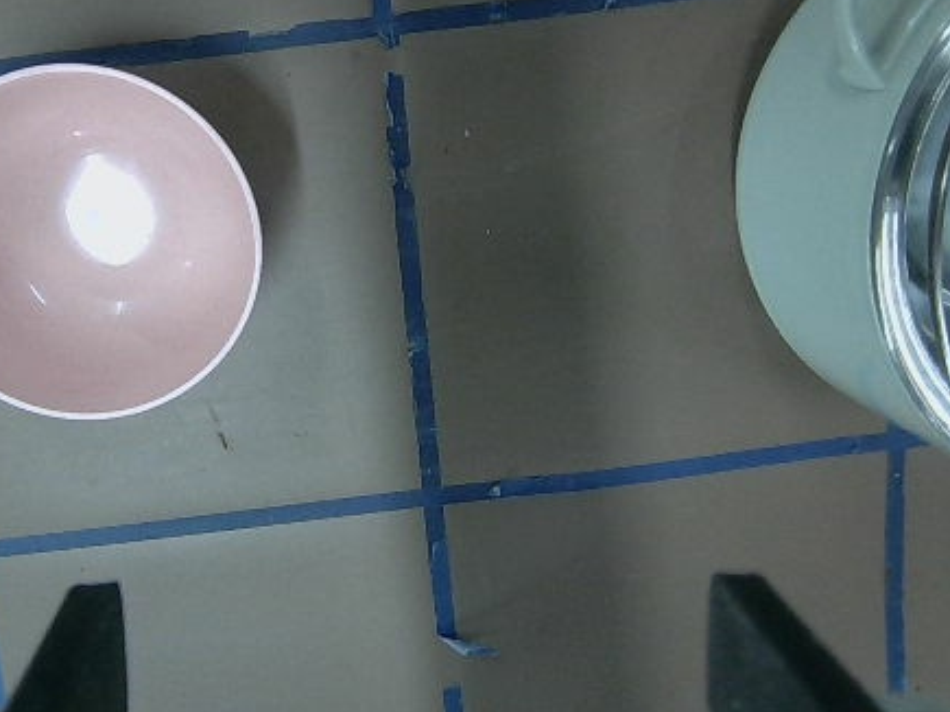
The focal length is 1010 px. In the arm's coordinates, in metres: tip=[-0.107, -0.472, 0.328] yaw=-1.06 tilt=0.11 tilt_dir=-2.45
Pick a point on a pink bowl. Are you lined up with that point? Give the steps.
Pink bowl: pixel (79, 232)
Spot straight below the gripper: (343, 221)
Gap right in the image ≈ -0.123 m
Gap up in the image ≈ -0.001 m
Image right, in the arm's axes = (cos(yaw), sin(yaw)) = (cos(-1.06), sin(-1.06)) = (0.489, -0.872)
Image up, in the arm's axes = (-sin(yaw), cos(yaw)) = (0.872, 0.489)
Move = gap right × image right + gap up × image up = -0.123 × (0.489, -0.872) + (-0.001) × (0.872, 0.489) = (-0.061, 0.107) m
Goal = tip + move = (-0.107, -0.472) + (-0.061, 0.107) = (-0.168, -0.365) m
Distance to move = √((-0.061)² + 0.107²) = 0.123 m
Lined up (within 0.02 m)? 0.123 ≥ 0.02, so no
